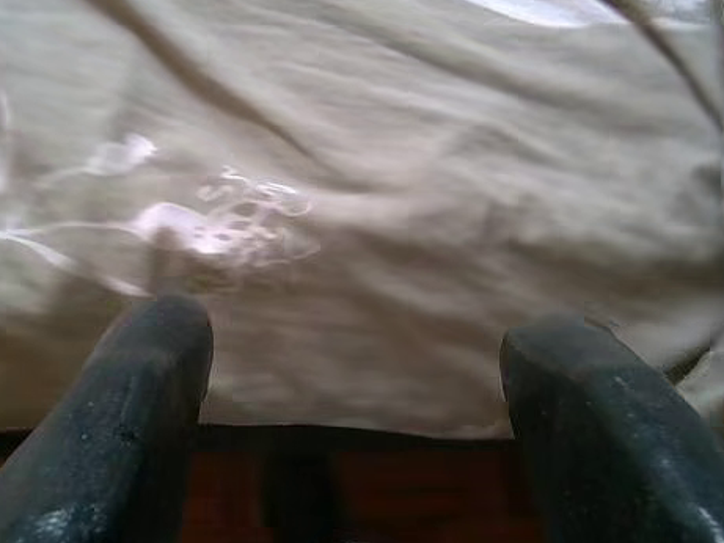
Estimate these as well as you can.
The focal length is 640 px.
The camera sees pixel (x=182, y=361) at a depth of 3.1in.
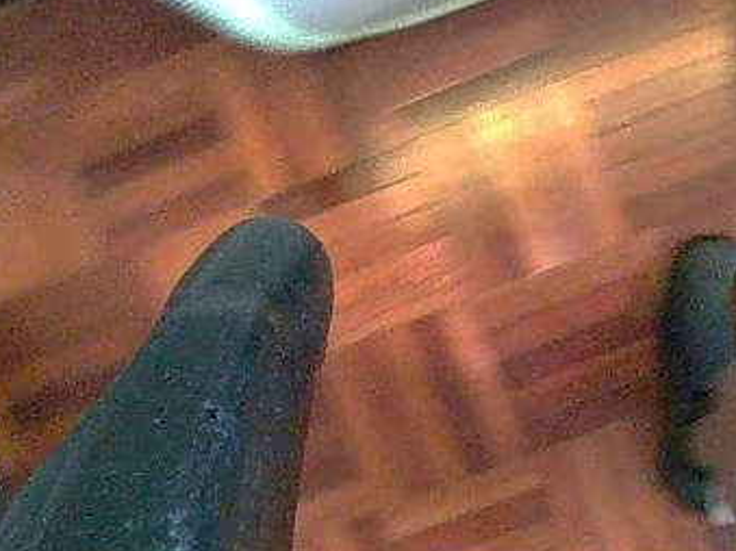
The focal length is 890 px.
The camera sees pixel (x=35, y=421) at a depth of 28.2in.
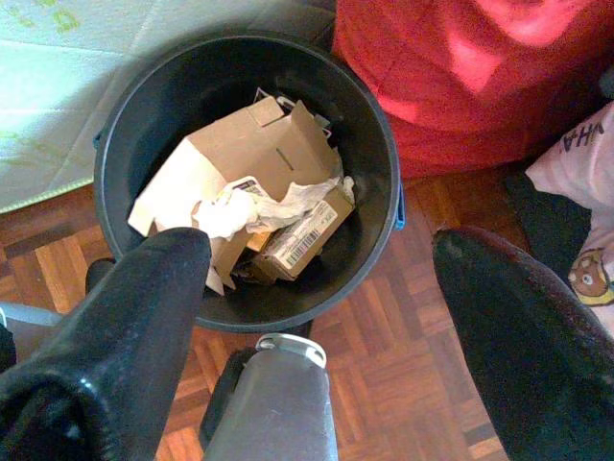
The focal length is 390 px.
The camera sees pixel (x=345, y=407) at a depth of 26.0in.
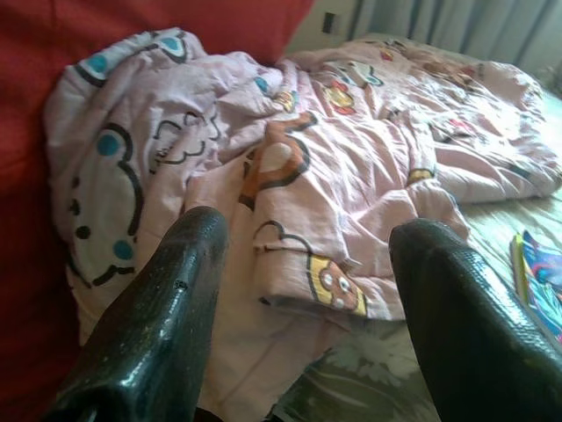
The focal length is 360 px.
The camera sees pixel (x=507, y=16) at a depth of 51.3in.
